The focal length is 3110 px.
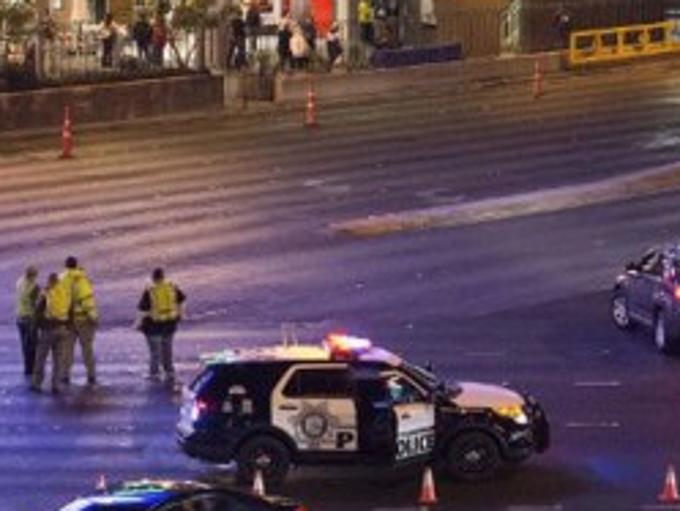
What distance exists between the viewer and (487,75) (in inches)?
2907

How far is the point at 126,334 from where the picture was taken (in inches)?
1611

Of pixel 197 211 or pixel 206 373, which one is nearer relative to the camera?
pixel 206 373

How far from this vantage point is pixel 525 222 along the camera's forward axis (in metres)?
51.3

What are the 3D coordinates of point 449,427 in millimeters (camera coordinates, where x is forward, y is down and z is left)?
(31847, 1759, -1117)

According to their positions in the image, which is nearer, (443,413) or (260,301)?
(443,413)

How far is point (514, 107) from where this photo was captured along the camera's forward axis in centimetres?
6859

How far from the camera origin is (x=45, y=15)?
66.8m

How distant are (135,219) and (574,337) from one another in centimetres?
1210

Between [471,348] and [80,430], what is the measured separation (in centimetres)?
697

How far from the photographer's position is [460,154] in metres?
60.1

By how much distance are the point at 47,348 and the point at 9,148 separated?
77.8 feet

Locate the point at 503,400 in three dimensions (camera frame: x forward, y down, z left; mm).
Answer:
(32186, 1498, -1694)

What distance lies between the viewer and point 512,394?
32.5 m

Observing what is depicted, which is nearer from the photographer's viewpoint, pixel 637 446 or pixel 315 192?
pixel 637 446

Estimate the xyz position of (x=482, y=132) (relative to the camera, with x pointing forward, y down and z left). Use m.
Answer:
(63.83, -2.52, -2.91)

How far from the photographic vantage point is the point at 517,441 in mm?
31955

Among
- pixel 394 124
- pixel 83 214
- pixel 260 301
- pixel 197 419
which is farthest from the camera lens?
pixel 394 124

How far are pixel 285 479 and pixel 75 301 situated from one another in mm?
5602

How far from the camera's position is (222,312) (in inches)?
1677

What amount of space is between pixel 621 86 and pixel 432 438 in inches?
1638

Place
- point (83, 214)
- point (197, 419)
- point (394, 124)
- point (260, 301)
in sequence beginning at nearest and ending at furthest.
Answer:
point (197, 419)
point (260, 301)
point (83, 214)
point (394, 124)

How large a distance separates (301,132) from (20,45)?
708 cm
